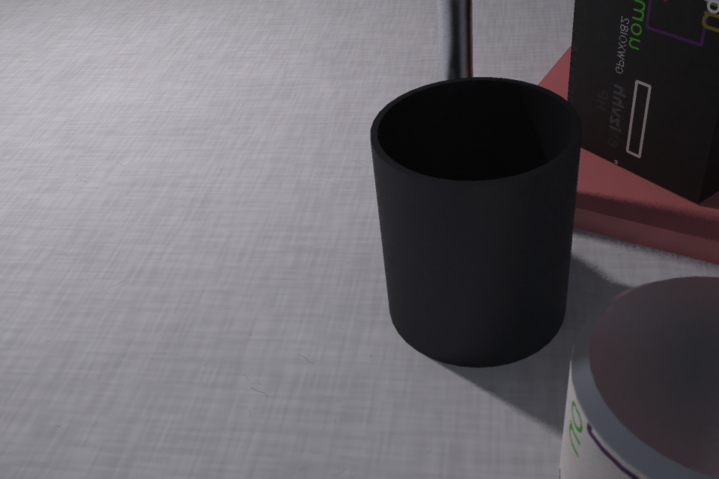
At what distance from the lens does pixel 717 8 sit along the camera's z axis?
32.7 centimetres

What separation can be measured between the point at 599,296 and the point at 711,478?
0.672ft

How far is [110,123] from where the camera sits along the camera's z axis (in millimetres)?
549

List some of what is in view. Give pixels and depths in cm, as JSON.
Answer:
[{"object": "mug", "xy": [479, 236], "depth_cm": 28.6}]

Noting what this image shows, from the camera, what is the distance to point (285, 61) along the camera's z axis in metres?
0.598

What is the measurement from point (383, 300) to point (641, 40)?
0.180 meters

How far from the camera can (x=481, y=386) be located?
324 millimetres

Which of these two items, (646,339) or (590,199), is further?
(590,199)

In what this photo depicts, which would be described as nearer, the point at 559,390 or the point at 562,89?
the point at 559,390

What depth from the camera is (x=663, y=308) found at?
0.652 feet

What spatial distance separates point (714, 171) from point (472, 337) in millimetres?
159

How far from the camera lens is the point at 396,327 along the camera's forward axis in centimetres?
35.4

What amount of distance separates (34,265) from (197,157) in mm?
126

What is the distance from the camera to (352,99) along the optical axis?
1.766 ft

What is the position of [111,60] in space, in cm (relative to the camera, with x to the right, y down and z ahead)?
(-20.9, -15.1, 63.5)

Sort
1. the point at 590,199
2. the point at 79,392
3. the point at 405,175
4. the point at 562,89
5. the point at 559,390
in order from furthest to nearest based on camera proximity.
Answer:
1. the point at 562,89
2. the point at 590,199
3. the point at 79,392
4. the point at 559,390
5. the point at 405,175

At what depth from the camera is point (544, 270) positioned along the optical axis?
306mm

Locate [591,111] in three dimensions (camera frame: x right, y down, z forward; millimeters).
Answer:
(128, -71, 415)
